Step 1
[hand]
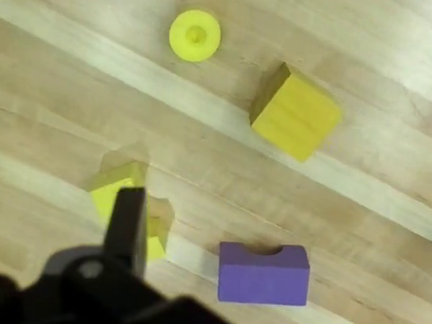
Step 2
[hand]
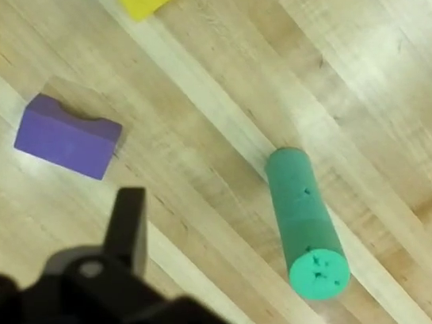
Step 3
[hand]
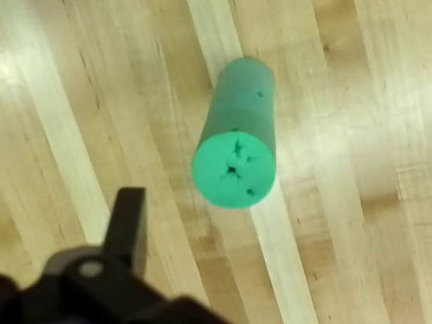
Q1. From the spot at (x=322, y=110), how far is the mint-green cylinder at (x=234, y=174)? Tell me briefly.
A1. The distance is about 16.4 cm.

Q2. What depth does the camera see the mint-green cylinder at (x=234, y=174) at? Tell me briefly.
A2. Roughly 26.2 cm.

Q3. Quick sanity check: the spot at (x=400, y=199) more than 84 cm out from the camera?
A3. no

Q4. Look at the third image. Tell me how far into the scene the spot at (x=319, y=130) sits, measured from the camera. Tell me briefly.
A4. Around 41.2 cm.

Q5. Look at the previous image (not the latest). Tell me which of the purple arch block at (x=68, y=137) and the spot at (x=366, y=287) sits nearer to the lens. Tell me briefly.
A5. Going with the purple arch block at (x=68, y=137).

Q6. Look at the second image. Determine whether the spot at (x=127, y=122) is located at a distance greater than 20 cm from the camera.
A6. yes

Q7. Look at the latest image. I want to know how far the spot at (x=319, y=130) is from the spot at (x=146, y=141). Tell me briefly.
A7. Around 12.5 cm, point to point.

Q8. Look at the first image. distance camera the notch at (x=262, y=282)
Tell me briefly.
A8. Depth: 49.4 cm.

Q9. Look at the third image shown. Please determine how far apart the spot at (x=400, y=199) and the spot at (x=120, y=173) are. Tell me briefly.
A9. Straight line: 20.8 cm.

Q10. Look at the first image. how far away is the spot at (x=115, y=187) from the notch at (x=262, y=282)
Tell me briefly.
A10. Estimated: 14.8 cm.

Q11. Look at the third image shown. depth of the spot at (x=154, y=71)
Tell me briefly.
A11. Estimated at 40.9 cm.

